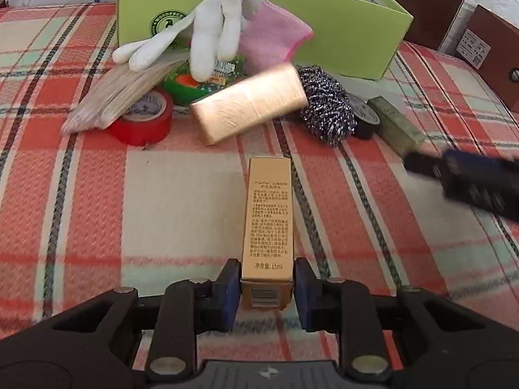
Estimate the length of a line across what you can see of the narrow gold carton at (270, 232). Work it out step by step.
Physical size: about 2.1 cm
Opposite edges: (244, 231), (292, 233)
Size in pixels = sqrt((292 - 244)^2 + (233 - 231)^2) = 48 px
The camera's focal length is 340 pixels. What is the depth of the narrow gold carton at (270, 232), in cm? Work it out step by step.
Distance = focal length * physical size / size in pixels = 340 * 2.1 / 48 = 14.9 cm
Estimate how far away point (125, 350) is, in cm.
7.4
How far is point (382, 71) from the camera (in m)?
0.35
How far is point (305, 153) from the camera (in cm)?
25.4
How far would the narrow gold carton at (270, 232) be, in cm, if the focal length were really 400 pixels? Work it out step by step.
Distance = focal length * physical size / size in pixels = 400 * 2.1 / 48 = 17.5 cm
